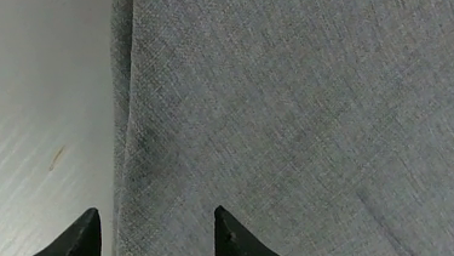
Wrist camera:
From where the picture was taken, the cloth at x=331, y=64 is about 7.6 inches away.
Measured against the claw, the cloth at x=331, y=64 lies right.
